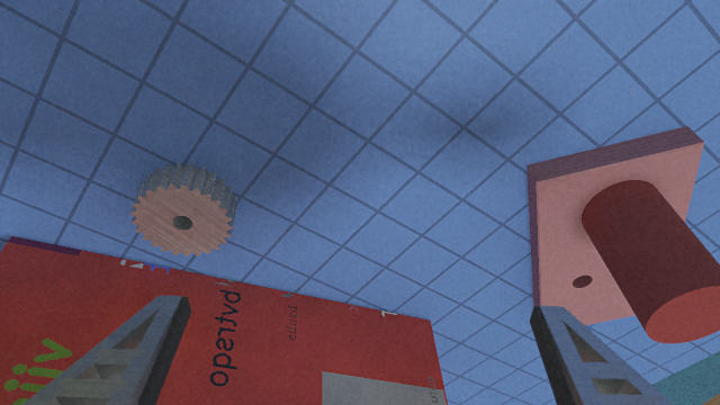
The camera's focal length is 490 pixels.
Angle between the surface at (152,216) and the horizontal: 0°
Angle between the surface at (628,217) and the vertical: 0°
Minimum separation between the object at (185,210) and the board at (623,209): 9.4 centimeters
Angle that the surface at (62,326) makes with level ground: 90°
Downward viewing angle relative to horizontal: 49°
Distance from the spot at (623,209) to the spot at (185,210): 13.0 centimeters
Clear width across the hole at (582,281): 0.7 centimeters
